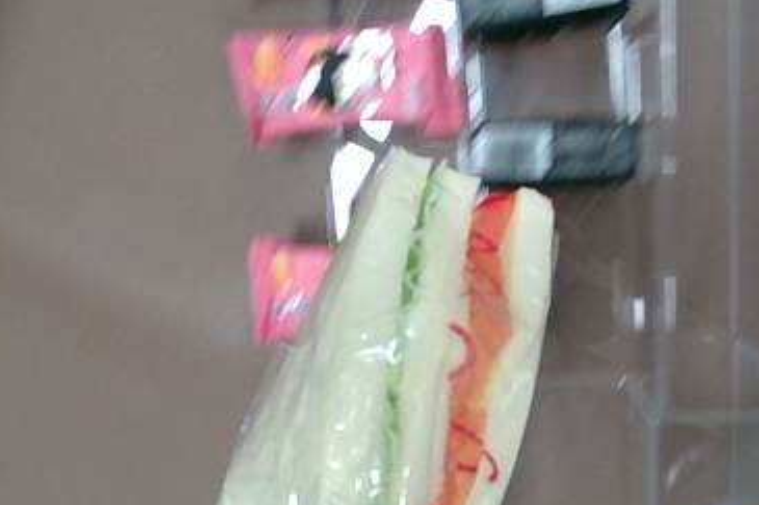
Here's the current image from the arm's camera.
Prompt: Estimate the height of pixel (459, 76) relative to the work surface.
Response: Roughly 0.047 meters.

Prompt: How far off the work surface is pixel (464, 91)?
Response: Roughly 0.043 meters.

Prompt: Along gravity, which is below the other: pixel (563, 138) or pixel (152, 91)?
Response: Pixel (152, 91).

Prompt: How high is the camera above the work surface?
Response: Roughly 0.495 meters.

